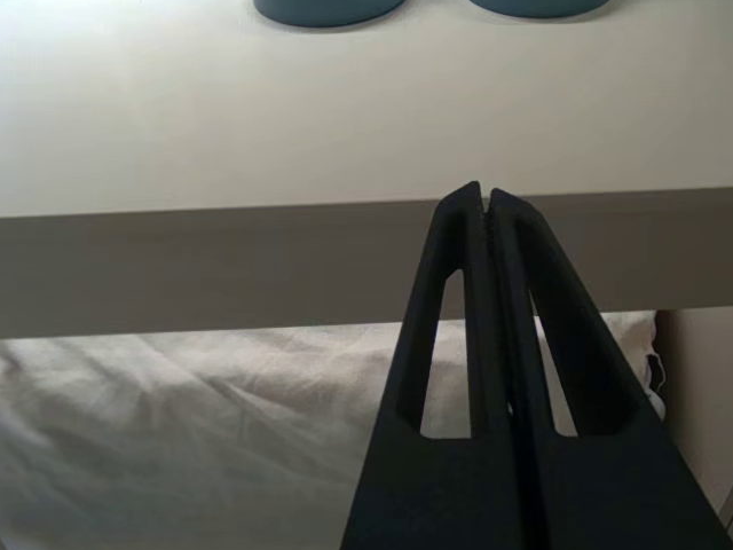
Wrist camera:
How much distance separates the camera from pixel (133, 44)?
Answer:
Its depth is about 0.526 meters.
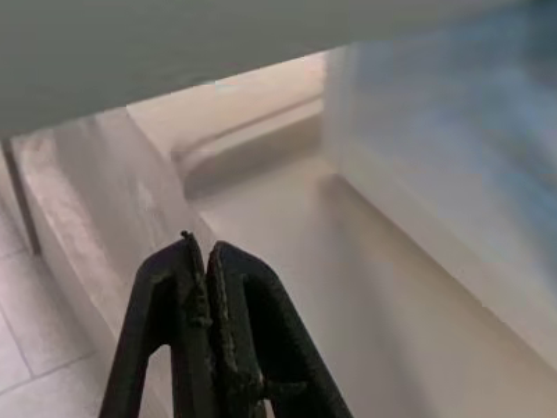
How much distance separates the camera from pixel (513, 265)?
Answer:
Its depth is about 0.567 meters.
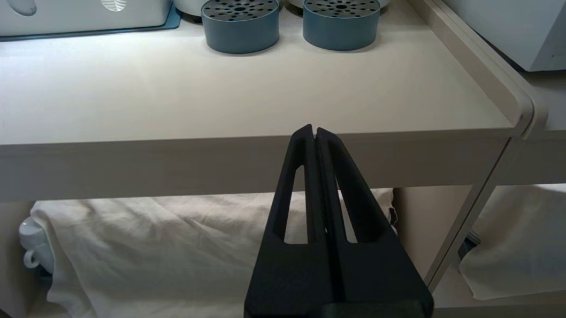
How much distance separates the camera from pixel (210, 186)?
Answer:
Its depth is about 0.439 meters.
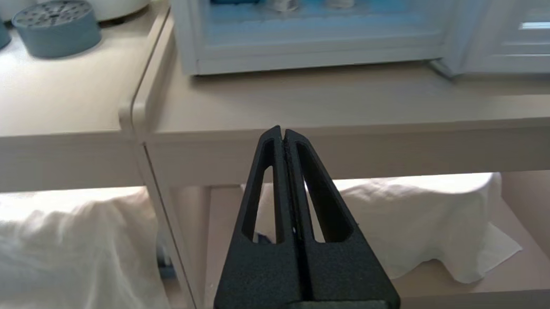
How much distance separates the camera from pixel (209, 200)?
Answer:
Its depth is about 0.897 meters.
